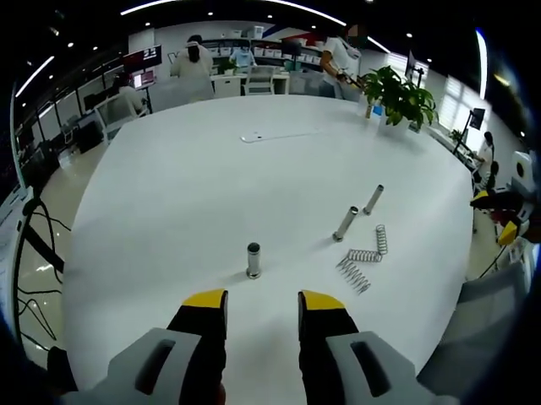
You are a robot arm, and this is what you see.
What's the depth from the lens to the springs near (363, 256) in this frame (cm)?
approximately 21.7 cm
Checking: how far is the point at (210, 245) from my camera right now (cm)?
approximately 22.1 cm
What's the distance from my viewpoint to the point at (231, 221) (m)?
approximately 0.250 m
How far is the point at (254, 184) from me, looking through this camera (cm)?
approximately 30.9 cm
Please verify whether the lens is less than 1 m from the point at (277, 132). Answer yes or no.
yes
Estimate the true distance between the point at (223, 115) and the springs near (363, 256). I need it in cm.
approximately 63.4 cm
